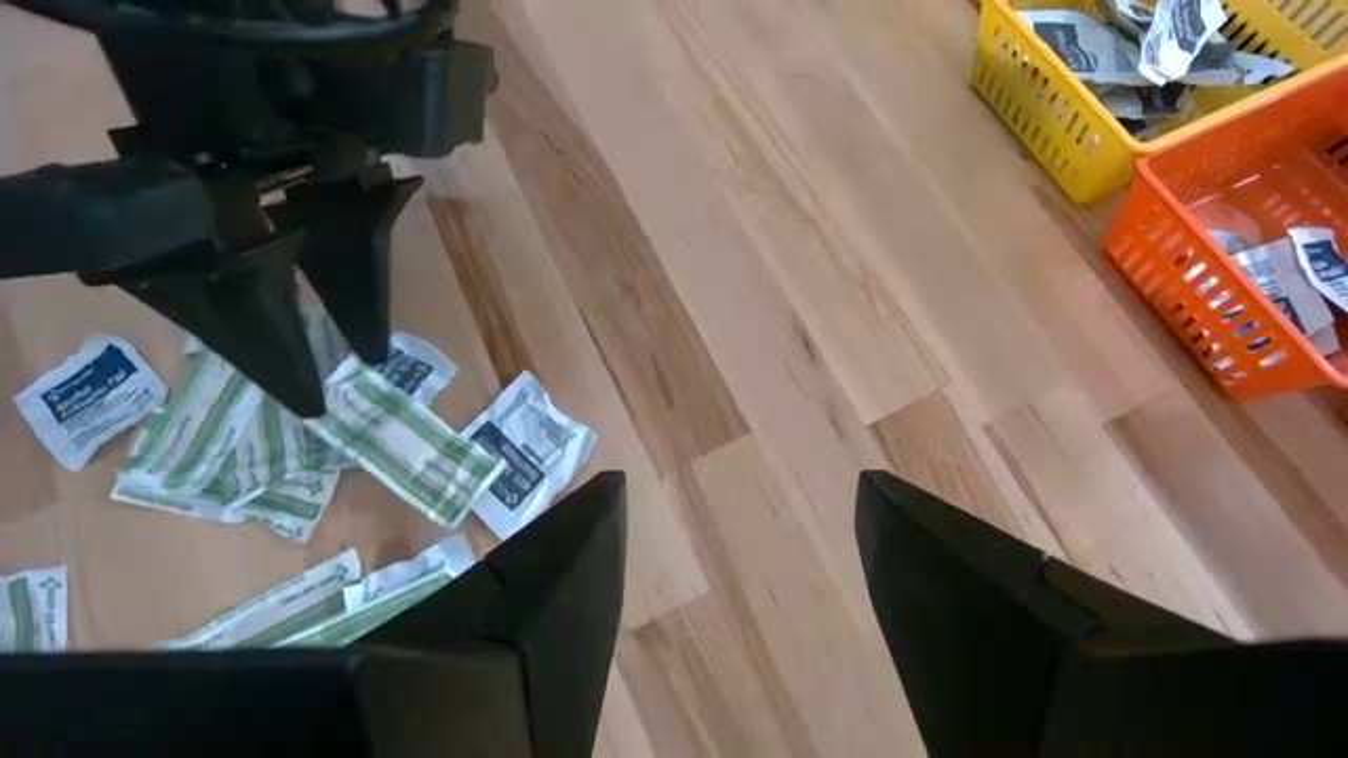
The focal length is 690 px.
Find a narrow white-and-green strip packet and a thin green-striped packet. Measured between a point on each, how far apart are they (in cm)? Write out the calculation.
Narrow white-and-green strip packet: pixel (302, 601), depth ≈ 26.3 cm
Thin green-striped packet: pixel (437, 470), depth ≈ 28.1 cm
Difference in the image plane ≈ 6.7 cm
Depth difference = 28.1 − 26.3 = 1.8 cm
Straight-line distance = √(difference in the image plane² + depth difference²) = √(6.7² + 1.8²) = 6.9 cm
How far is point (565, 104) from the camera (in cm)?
35.2
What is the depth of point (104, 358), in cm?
30.0
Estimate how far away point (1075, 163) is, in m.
0.305
